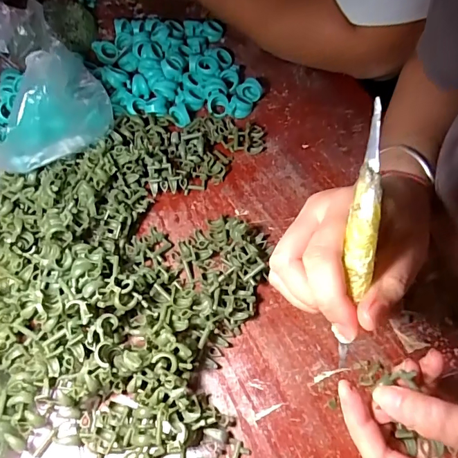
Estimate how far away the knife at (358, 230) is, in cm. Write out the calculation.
Edge pixels: (378, 97), (343, 364)
True span across the view ≈ 13.7 cm
Apparent span = √((378 - 343)² + (364 - 97)²) = 269 px
Focal length ≈ 420 px
Depth = focal length × true span / apparent span = 420 × 13.7 / 269 = 21.4 cm
